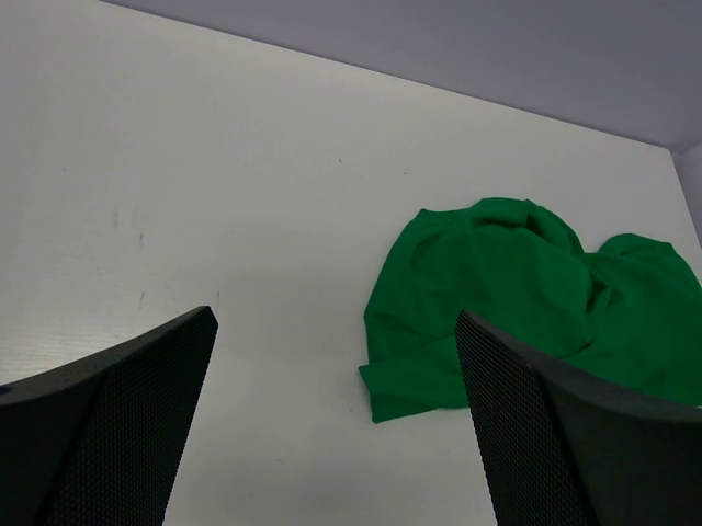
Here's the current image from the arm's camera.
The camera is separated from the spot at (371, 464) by 0.39m.
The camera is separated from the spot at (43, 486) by 0.07m.
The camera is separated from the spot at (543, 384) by 0.08m.
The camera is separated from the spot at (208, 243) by 0.41m.
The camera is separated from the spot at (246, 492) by 0.35m.
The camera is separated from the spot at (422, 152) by 0.53m.
